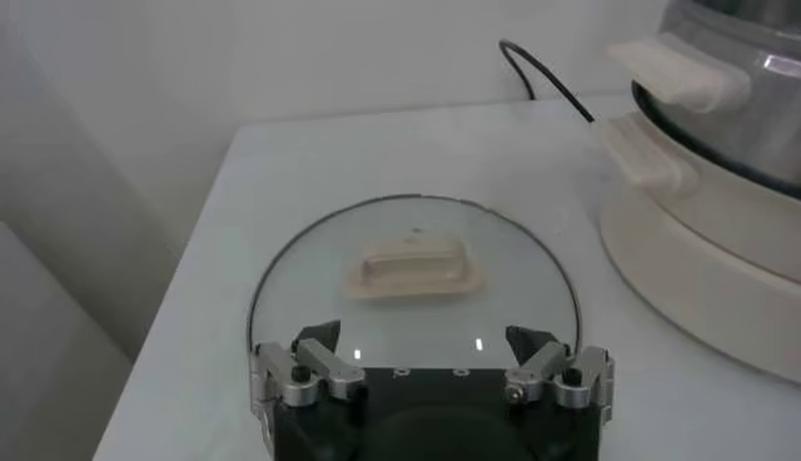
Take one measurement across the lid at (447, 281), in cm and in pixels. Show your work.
Physical span ≈ 27.7 cm
Edges: (262, 281), (566, 281)
Span in the image = 566 − 262 = 304 px
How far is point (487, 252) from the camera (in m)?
0.396
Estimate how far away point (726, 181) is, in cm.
25.6
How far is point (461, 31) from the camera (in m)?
0.554
